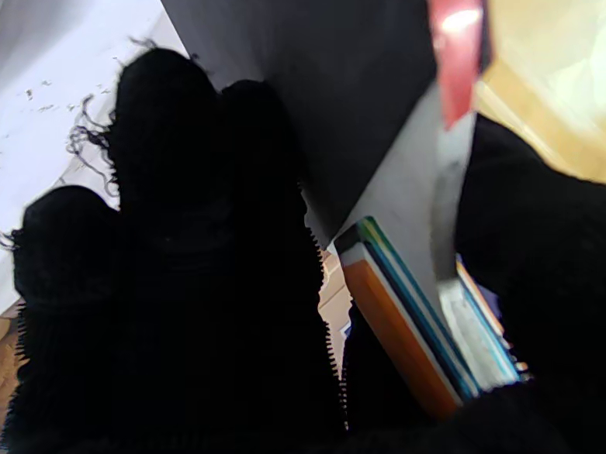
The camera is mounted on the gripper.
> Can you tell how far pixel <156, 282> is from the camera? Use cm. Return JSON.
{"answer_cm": 8.1}
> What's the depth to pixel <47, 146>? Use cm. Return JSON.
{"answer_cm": 24.6}
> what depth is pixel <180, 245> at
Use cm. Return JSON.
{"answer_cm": 8.3}
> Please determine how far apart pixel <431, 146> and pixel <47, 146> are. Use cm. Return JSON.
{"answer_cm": 25.2}
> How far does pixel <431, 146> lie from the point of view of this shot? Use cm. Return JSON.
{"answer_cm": 6.8}
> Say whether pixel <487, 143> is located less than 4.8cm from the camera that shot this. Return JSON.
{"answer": false}
